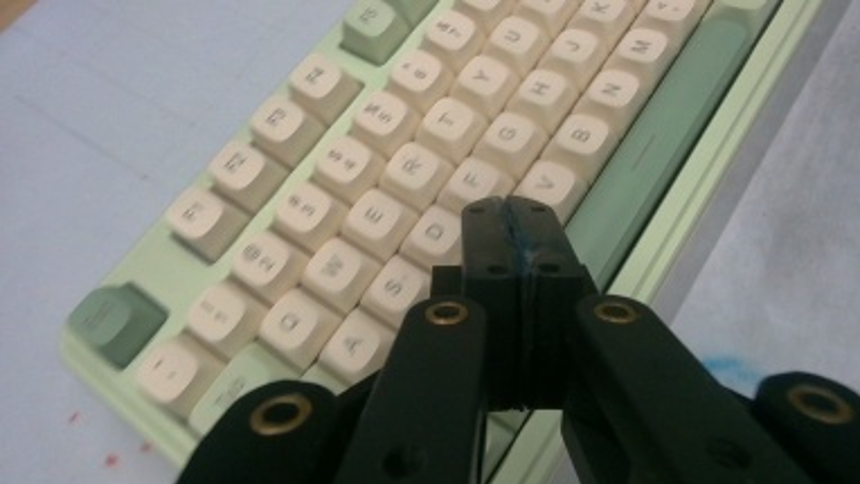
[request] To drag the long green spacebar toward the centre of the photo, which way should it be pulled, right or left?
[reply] left
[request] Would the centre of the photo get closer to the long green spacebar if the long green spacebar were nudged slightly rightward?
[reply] no
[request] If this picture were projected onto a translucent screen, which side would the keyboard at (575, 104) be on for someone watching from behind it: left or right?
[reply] left
